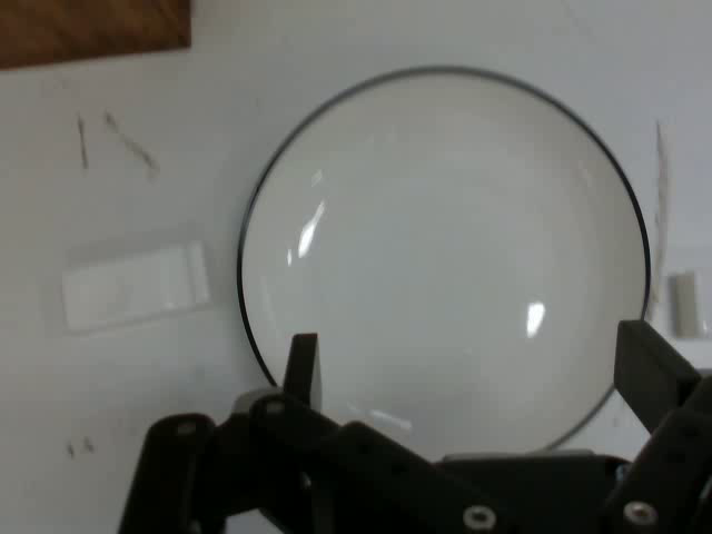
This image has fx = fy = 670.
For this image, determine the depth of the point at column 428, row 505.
98 mm.

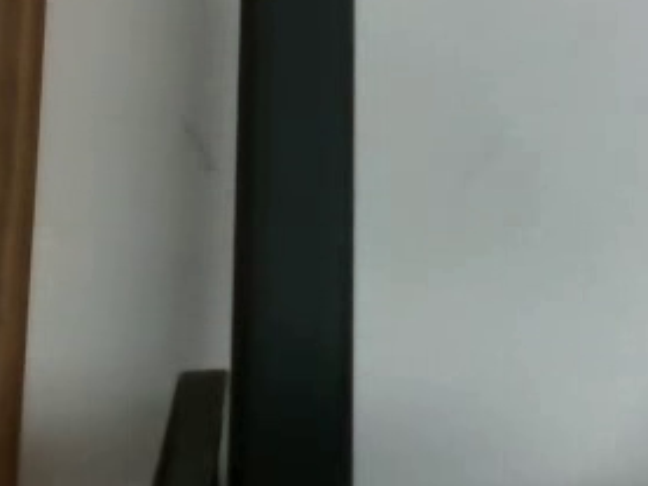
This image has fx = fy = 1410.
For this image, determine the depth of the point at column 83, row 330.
237 mm.

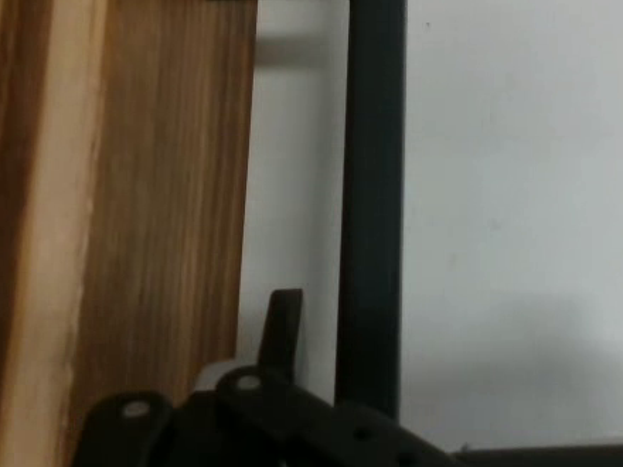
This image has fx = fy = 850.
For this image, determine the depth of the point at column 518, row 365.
253 mm.

